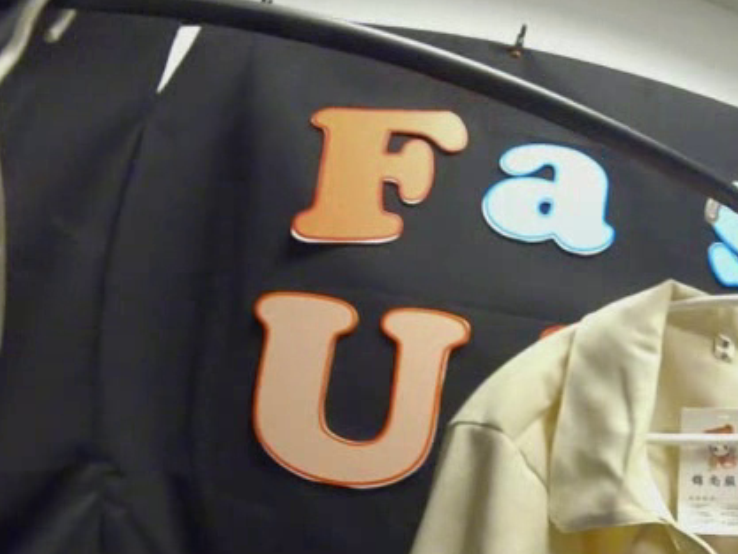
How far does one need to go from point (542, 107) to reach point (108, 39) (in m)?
0.818

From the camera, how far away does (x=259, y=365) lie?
83.9 cm

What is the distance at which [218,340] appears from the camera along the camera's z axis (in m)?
0.866

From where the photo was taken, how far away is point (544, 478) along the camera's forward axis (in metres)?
0.292

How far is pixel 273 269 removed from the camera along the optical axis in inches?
35.10

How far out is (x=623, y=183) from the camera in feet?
2.979

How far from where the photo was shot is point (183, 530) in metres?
0.784

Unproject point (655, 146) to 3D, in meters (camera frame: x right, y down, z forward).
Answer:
(0.159, -0.094, 0.293)

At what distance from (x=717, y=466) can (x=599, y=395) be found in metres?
0.086

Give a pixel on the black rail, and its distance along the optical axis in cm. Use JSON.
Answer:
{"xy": [450, 64], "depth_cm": 25.3}

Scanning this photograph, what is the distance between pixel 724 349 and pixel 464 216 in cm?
62.6

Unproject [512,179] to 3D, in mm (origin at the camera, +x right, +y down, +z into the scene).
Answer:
(231, -191, 923)

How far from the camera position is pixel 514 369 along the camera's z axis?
1.139 feet

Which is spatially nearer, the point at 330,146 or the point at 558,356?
the point at 558,356

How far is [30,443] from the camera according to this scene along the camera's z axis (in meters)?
0.643

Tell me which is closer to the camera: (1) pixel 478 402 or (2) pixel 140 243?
(1) pixel 478 402

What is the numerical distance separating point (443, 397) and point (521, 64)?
0.780m

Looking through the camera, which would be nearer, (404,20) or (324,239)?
(324,239)
